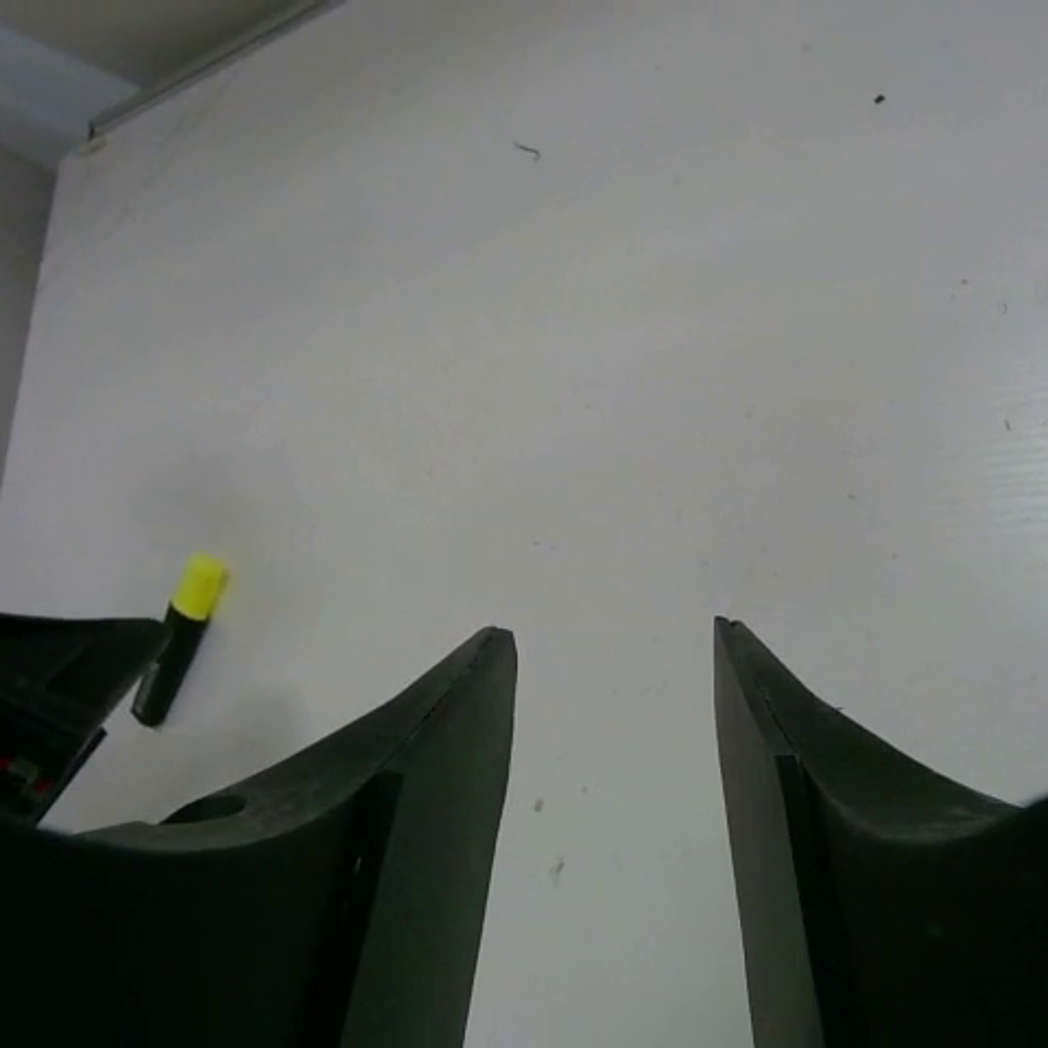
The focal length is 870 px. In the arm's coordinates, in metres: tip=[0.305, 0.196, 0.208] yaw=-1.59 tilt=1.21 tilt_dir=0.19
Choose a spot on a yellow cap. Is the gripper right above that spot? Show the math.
Yellow cap: pixel (206, 577)
Where the gripper would land: (895, 709)
Offset right in the picture ≈ -0.378 m
Offset up in the picture ≈ 0.091 m
Picture right, in the arm's axes = (cos(yaw), sin(yaw)) = (cos(-1.59), sin(-1.59)) = (-0.019, -1.000)
Picture up, in the arm's axes = (-sin(yaw), cos(yaw)) = (1.000, -0.019)
Move = offset right × picture right + offset up × picture up = -0.378 × (-0.019, -1.000) + 0.091 × (1.000, -0.019) = (0.098, 0.376) m
Target = tip + move = (0.305, 0.196) + (0.098, 0.376) = (0.403, 0.572) m
Distance to move = √(0.098² + 0.376²) = 0.389 m
Lined up (within 0.02 m)? 0.389 ≥ 0.02, so no
